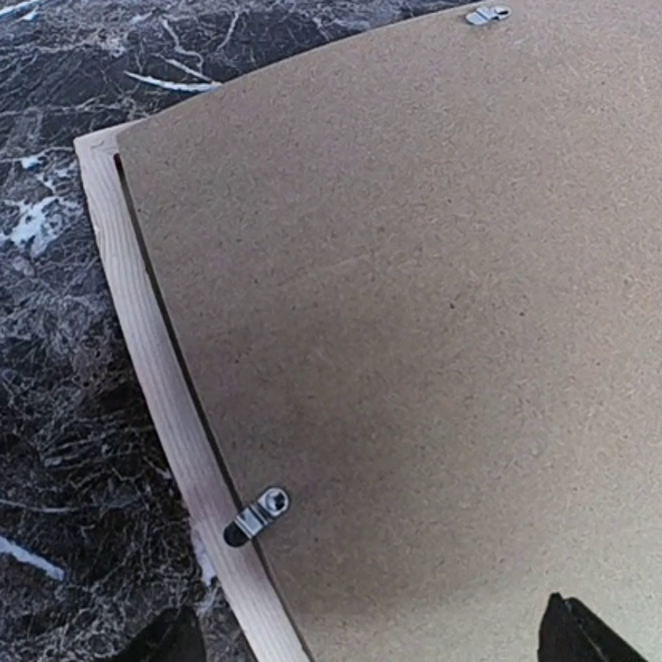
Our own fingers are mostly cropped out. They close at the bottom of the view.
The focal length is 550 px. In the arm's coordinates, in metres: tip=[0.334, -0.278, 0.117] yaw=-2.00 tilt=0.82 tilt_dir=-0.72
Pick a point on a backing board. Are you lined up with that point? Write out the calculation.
Backing board: at (514, 285)
Where the gripper would land if it went straight down: (309, 601)
Error right in the picture ~ 0.058 m
Error up in the picture ~ 0.095 m
Picture right, in the arm's axes = (cos(yaw), sin(yaw)) = (cos(-2.00), sin(-2.00)) = (-0.416, -0.909)
Picture up, in the arm's axes = (-sin(yaw), cos(yaw)) = (0.909, -0.416)
Move = error right * picture right + error up * picture up = 0.058 * (-0.416, -0.909) + 0.095 * (0.909, -0.416) = (0.062, -0.092) m
Goal = tip + move = (0.334, -0.278) + (0.062, -0.092) = (0.396, -0.370) m
Length of the move = sqrt(0.062**2 + (-0.092)**2) = 0.111 m
Lined up (within 0.02 m)? 0.111 >= 0.02, so no
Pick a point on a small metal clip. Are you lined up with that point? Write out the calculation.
Small metal clip: at (269, 509)
Where the gripper would land if it went straight down: (309, 601)
Error right in the picture ~ -0.012 m
Error up in the picture ~ 0.027 m
Picture right, in the arm's axes = (cos(yaw), sin(yaw)) = (cos(-2.00), sin(-2.00)) = (-0.416, -0.909)
Picture up, in the arm's axes = (-sin(yaw), cos(yaw)) = (0.909, -0.416)
Move = error right * picture right + error up * picture up = -0.012 * (-0.416, -0.909) + 0.027 * (0.909, -0.416) = (0.030, 0.000) m
Goal = tip + move = (0.334, -0.278) + (0.030, 0.000) = (0.364, -0.278) m
Length of the move = sqrt(0.030**2 + 0.000**2) = 0.030 m
Lined up (within 0.02 m)? 0.030 >= 0.02, so no
